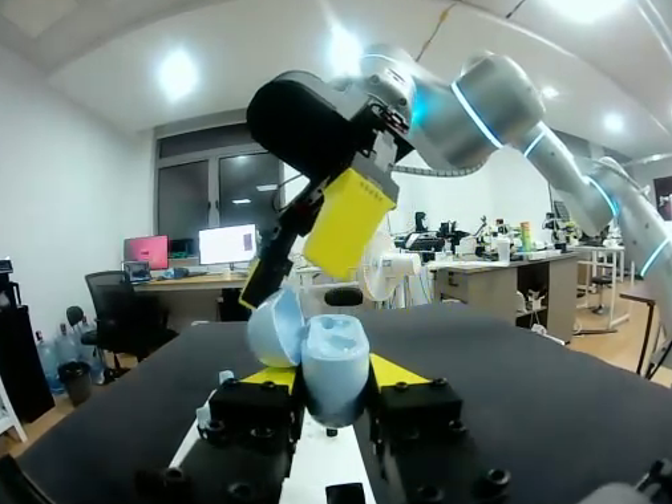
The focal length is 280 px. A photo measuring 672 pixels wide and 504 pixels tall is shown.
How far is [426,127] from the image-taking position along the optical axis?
0.286 metres

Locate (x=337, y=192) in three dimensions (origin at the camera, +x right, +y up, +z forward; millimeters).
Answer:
(1, 23, 109)

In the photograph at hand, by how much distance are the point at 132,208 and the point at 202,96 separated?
4.752 ft

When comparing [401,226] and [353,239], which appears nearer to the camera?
[353,239]

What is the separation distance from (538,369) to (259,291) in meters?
0.337

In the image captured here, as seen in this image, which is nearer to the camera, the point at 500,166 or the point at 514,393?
the point at 514,393

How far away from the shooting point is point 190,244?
2.753m

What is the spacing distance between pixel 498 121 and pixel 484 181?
292.2cm

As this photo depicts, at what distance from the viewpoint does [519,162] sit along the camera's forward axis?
2730 mm

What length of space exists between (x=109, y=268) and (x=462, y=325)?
293.2 cm

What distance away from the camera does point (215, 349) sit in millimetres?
452

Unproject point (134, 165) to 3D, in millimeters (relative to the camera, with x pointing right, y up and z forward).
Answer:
(-2323, 1006, 2504)

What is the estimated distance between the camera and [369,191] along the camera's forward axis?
0.359 ft

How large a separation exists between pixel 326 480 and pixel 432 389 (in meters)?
0.142

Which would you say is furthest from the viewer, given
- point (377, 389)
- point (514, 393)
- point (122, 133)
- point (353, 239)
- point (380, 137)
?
point (122, 133)

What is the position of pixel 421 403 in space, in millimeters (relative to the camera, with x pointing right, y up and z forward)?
(25, -45, 71)

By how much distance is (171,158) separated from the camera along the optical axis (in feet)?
9.034

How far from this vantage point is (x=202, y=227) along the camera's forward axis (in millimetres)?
2792

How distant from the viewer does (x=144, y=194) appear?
8.612ft

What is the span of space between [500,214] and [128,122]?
430.2 cm

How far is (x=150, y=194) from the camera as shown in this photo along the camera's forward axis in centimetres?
268.5

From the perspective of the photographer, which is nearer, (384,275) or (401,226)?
(384,275)

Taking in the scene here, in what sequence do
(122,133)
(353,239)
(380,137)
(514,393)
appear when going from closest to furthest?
(353,239), (380,137), (514,393), (122,133)
